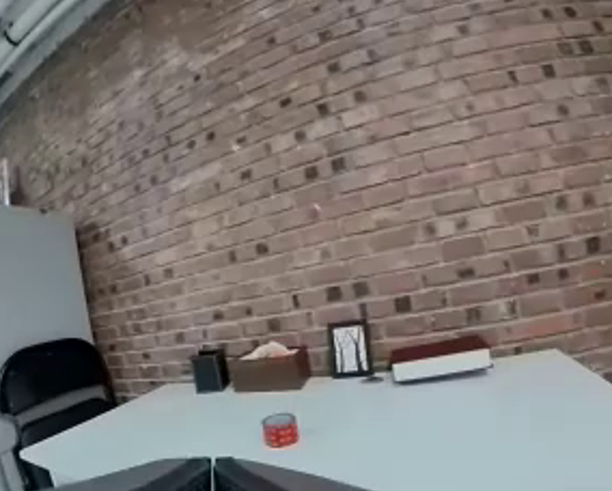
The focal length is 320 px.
Measured from the camera, the closer of the tape roll at (x=276, y=429) and pixel (x=190, y=158) is the tape roll at (x=276, y=429).
Measured from the camera, the closer of pixel (x=317, y=345) and pixel (x=227, y=11) is pixel (x=317, y=345).
Measured from the camera, the closer of pixel (x=363, y=173) and pixel (x=14, y=46) is pixel (x=363, y=173).
Measured from the camera, the closer of pixel (x=91, y=115) and pixel (x=24, y=272) is pixel (x=24, y=272).
The distance of pixel (x=317, y=345) from the tape roll at (x=276, y=429) is about 44cm.
